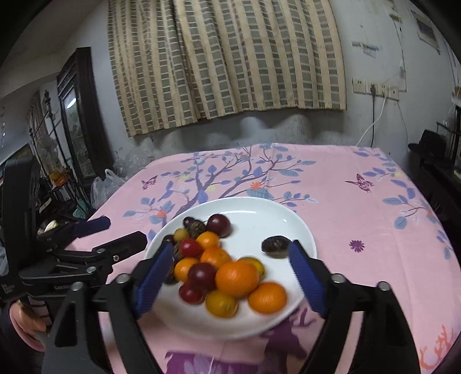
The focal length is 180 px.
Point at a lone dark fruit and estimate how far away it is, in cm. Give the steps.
Pixel: (275, 246)
Edges: (274, 235), (278, 254)
Size in pixels = sqrt((278 - 274)^2 + (254 - 235)^2) = 19 px
Actual size: about 2.7 cm
Depth = focal length * actual size / size in pixels = 180 * 2.7 / 19 = 25.6 cm
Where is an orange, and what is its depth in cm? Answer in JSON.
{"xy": [236, 278], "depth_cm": 16.3}
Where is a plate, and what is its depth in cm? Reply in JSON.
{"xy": [259, 207], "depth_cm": 32.2}
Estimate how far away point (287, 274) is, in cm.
21.5
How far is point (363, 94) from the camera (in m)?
0.661
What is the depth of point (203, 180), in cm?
47.1
